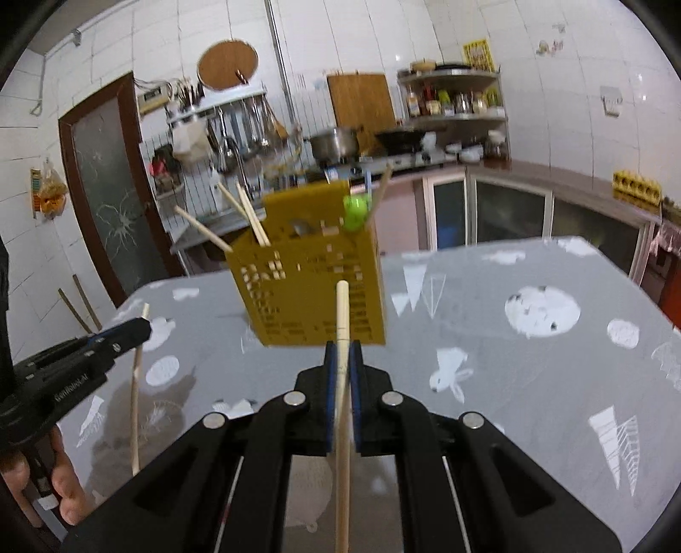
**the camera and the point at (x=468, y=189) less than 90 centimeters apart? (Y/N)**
N

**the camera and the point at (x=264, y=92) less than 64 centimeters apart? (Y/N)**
N

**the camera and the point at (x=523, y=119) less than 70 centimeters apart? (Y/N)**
N

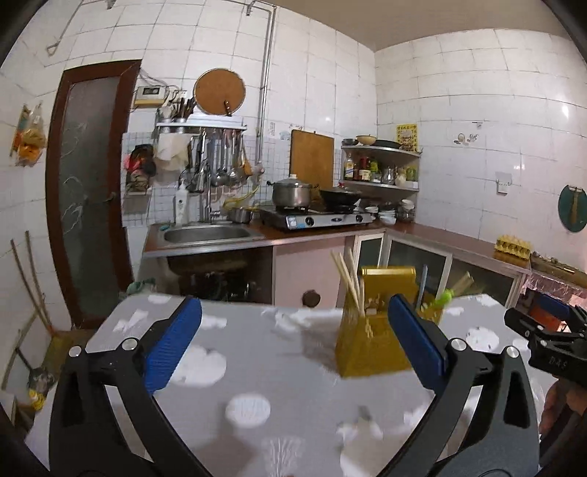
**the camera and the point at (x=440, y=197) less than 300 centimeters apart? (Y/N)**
Y

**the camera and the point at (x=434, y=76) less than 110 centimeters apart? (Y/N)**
N

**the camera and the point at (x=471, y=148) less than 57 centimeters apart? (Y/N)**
N

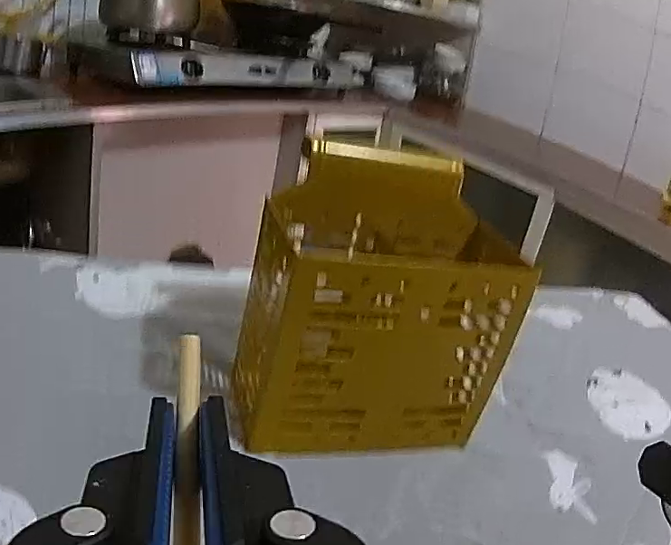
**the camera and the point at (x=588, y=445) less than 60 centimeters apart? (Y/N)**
Y

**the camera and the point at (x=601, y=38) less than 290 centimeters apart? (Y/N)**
Y

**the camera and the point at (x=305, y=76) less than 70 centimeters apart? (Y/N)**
N

